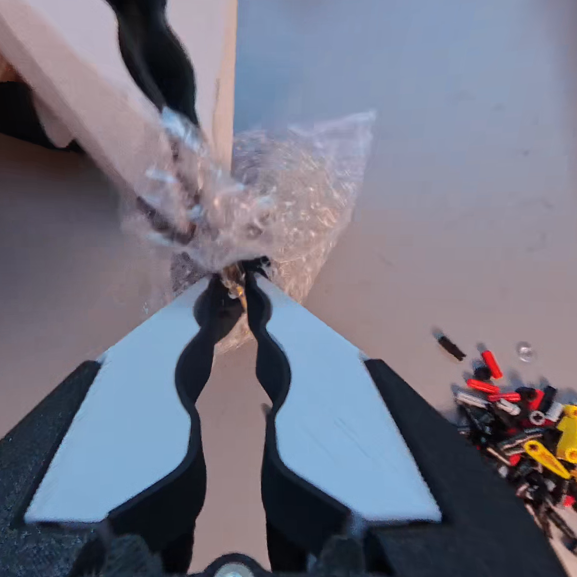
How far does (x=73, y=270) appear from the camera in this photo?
0.800ft

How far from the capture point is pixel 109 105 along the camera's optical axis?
0.299 ft

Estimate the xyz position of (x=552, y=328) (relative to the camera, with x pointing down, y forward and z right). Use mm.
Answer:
(25, 250, 143)

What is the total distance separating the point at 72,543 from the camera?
0.053 metres

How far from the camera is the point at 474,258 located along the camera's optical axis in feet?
0.832

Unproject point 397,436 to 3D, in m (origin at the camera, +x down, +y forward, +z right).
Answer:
(0.028, 0.078, 0.019)

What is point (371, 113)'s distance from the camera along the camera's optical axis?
263 mm

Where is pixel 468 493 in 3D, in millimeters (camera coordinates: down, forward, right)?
(34, 69, 28)

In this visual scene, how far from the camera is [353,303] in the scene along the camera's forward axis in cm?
24.8

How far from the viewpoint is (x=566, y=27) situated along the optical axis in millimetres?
273

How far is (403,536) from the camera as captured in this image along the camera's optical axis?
61mm

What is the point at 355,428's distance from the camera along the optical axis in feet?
0.257

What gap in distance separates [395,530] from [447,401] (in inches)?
7.72

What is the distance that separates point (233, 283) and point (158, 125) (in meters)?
0.055
